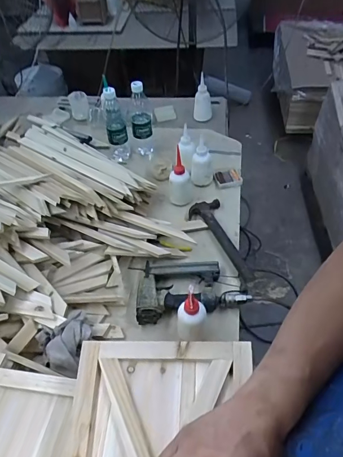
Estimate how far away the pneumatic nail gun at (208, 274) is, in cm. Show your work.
Edge pixels: (136, 301), (252, 296)
Physical span ≈ 26.0 cm
Span in pixels = √((252 - 136)² + (301 - 296)²) = 116 px
Focal length ≈ 360 px
Depth = focal length · physical span / span in pixels = 360 · 26.0 / 116 = 80.7 cm
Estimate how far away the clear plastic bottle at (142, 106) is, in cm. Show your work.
Edge pixels: (139, 80), (142, 139)
Physical span ≈ 18.3 cm
Span in pixels = √((142 - 139)² + (139 - 80)²) = 59 px
Depth = focal length · physical span / span in pixels = 360 · 18.3 / 59 = 111.7 cm
